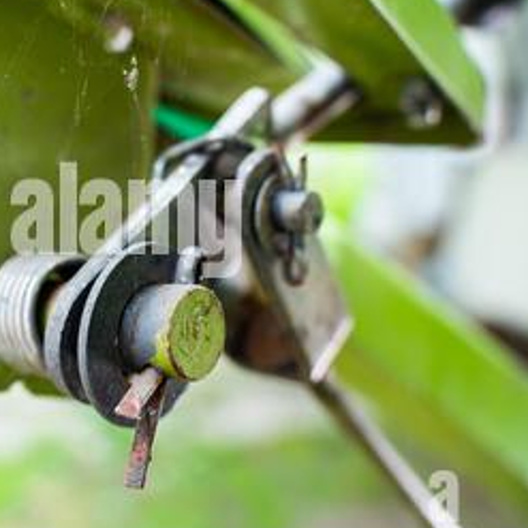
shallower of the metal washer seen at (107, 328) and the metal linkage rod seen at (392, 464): The metal washer.
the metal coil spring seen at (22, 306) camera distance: 250 mm.
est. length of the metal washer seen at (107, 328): 32 mm.
